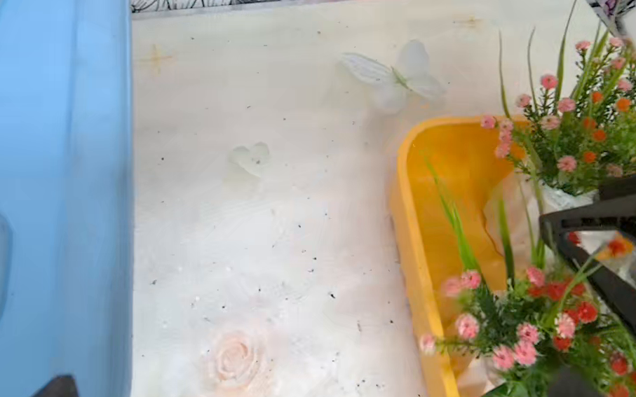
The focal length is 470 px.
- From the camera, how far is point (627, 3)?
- 66.3 cm
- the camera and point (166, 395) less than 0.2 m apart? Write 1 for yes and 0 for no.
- 0
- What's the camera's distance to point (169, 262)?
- 37.9 cm
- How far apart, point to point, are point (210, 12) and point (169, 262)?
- 26.1 cm
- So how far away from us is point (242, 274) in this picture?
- 38.5 cm
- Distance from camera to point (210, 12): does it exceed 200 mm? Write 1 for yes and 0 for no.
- 1
